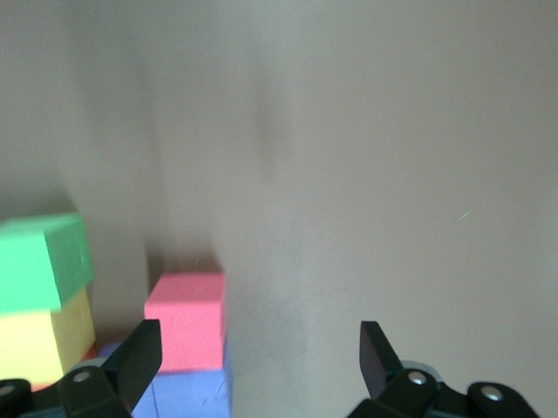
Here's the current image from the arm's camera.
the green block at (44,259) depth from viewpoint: 243 mm
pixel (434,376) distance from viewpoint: 106 mm
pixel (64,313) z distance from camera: 274 mm
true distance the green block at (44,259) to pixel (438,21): 378 mm
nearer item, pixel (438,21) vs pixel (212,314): pixel (212,314)
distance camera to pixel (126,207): 302 mm
